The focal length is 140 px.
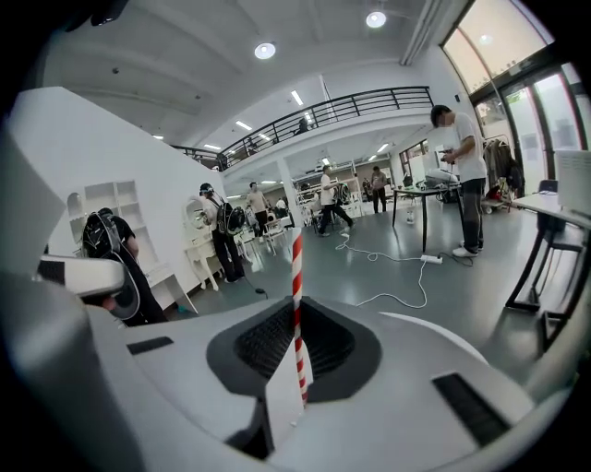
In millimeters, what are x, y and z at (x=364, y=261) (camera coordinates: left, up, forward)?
(-861, -393, 1692)

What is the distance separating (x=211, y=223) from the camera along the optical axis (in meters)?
1.985

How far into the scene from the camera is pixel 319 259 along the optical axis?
2148 millimetres

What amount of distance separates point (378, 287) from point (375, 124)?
4.132 meters

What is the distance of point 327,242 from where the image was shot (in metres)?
2.736

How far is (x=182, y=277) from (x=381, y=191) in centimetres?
538.3

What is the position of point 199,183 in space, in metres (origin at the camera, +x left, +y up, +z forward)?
(1.962, 0.940, 2.340)

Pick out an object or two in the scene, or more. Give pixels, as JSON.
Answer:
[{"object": "red-and-white striped straw", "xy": [297, 305]}]

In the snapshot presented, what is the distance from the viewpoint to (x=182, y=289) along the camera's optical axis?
1395mm

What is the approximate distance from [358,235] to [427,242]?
4.129 ft

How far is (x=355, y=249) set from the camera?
2094mm

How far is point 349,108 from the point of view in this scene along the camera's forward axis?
123.91 inches

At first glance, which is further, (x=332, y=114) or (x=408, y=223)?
(x=332, y=114)

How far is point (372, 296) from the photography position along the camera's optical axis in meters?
1.093

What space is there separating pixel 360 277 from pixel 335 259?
1.979ft

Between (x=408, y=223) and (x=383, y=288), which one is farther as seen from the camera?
(x=408, y=223)

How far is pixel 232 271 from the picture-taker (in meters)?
2.150

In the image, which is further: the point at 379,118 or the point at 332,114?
the point at 332,114
